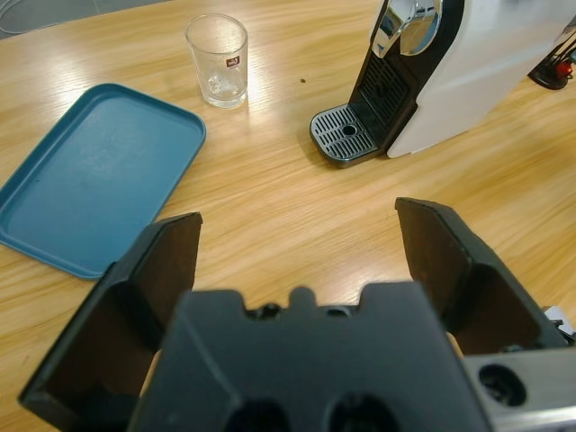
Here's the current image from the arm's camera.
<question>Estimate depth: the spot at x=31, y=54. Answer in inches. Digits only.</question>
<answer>14.5</answer>
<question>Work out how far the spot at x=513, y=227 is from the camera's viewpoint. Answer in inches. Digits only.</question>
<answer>14.9</answer>
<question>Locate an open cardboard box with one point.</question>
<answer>Open cardboard box not visible.</answer>
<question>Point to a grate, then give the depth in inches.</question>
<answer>x=346, y=135, 14.2 inches</answer>
